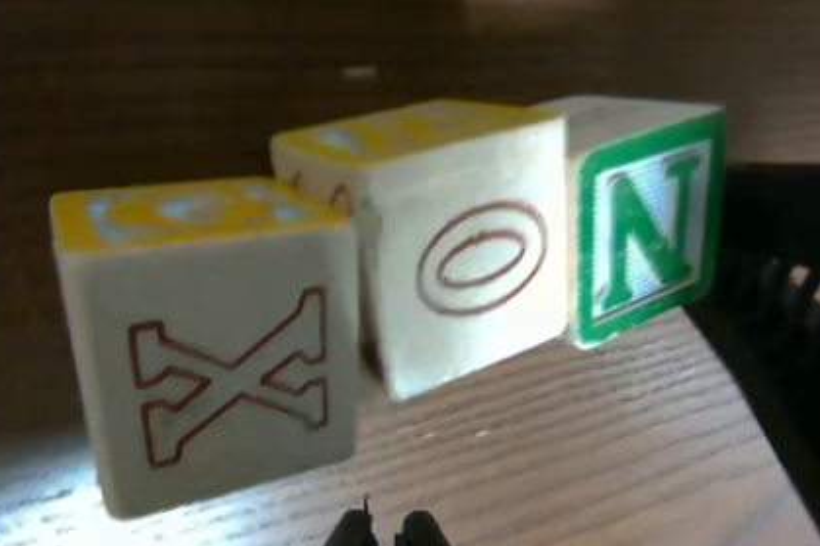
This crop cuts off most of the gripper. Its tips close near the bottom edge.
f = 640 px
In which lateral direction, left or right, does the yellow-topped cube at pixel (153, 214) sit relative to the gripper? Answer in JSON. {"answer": "left"}
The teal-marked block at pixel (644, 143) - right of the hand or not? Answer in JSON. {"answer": true}
